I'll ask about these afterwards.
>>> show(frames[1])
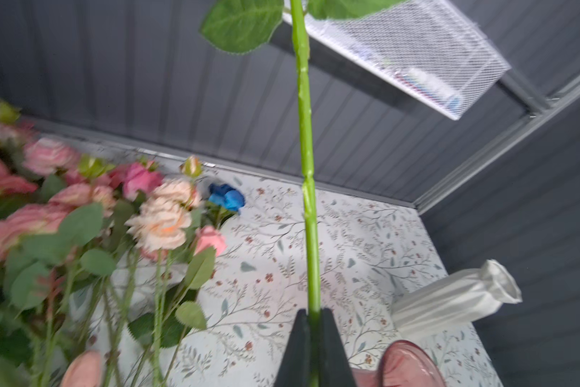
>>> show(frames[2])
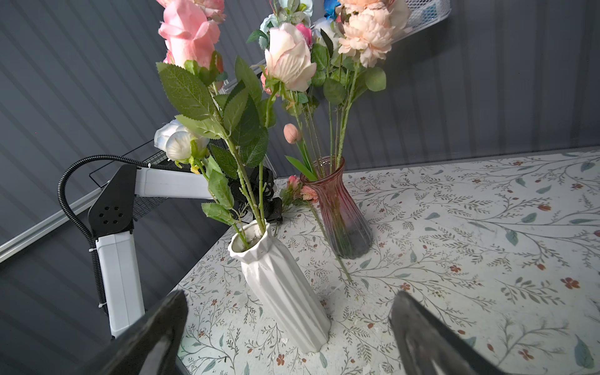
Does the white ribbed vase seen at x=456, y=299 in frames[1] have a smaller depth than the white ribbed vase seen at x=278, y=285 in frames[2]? No.
